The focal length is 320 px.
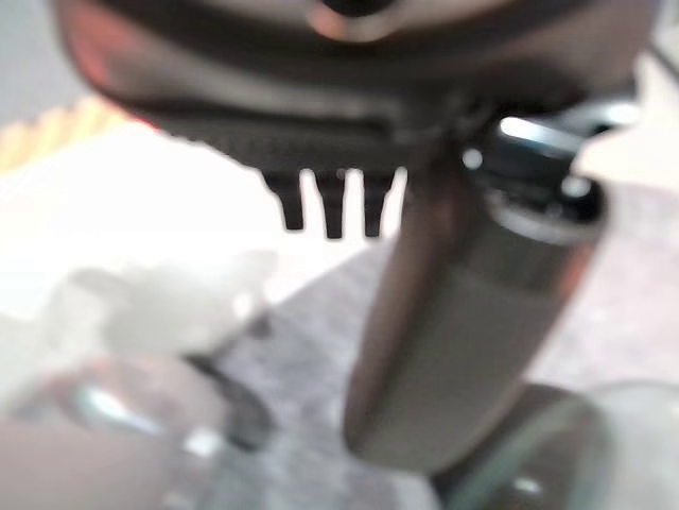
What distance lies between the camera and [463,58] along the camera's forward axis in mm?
42

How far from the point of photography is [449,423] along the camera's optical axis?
8.6 centimetres

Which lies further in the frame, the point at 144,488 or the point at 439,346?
the point at 144,488

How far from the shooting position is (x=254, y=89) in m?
0.045

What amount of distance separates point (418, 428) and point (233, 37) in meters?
0.094

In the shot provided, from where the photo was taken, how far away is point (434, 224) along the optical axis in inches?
2.38

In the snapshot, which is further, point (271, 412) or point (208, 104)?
point (271, 412)

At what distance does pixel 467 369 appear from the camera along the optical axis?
0.071 metres

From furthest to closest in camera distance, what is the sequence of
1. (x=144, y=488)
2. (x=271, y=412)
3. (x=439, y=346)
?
1. (x=271, y=412)
2. (x=144, y=488)
3. (x=439, y=346)

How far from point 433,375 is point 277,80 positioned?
65mm

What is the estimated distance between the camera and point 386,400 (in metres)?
0.085

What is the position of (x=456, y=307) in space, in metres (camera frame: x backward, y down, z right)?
(-0.061, 0.007, 0.019)

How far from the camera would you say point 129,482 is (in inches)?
5.62

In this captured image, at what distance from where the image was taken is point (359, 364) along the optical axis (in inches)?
3.76

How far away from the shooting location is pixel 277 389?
46.3 centimetres

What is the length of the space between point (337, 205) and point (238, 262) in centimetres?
39.3

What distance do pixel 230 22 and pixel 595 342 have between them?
0.827 metres

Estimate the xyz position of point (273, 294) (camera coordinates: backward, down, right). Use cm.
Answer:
(-49.8, 4.1, -12.6)

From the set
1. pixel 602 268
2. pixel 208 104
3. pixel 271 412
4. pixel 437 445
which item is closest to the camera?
pixel 208 104

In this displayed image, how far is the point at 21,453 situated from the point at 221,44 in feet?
0.510

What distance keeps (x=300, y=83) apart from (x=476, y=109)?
0.088ft

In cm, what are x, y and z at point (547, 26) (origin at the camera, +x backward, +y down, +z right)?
(-4.0, -3.0, 2.4)

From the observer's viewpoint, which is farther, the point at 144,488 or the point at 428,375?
the point at 144,488
